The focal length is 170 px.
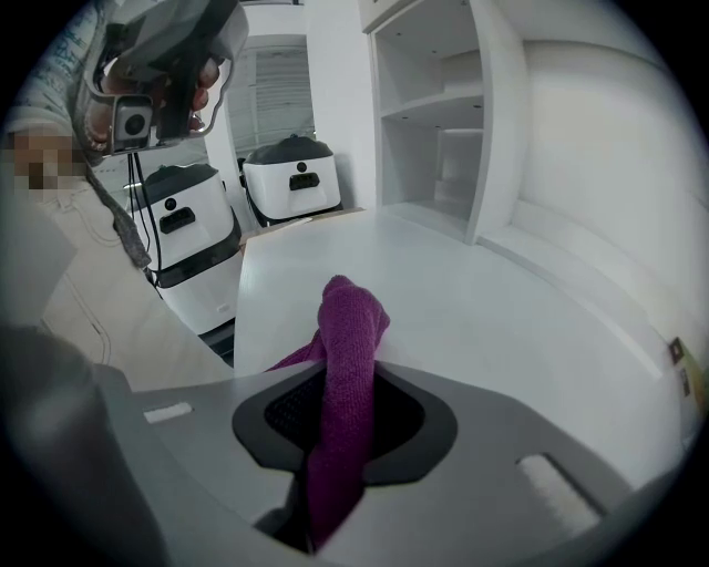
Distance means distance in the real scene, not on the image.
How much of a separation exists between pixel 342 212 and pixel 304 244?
56.1cm

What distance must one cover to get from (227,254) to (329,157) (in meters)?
0.760

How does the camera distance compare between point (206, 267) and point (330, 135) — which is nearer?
point (206, 267)

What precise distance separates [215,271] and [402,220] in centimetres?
86.5

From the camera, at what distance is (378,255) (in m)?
0.252

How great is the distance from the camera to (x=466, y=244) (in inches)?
10.33

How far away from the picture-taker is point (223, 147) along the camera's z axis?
0.964 meters

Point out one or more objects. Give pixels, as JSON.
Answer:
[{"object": "tabletop", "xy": [509, 331]}]

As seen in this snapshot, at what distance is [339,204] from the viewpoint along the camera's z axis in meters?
0.997

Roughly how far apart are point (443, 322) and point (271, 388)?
0.147 metres

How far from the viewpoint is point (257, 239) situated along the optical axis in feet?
1.136

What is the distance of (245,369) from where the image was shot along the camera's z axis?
117mm

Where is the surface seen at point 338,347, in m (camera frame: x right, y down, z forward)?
(-0.007, 0.035, 0.081)

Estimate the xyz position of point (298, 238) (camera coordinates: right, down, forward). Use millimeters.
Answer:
(-110, -81, 328)

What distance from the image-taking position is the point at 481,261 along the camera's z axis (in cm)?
21.9

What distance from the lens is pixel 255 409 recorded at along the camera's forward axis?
0.047 m

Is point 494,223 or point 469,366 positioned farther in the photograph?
point 494,223

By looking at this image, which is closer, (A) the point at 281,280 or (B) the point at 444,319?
(B) the point at 444,319
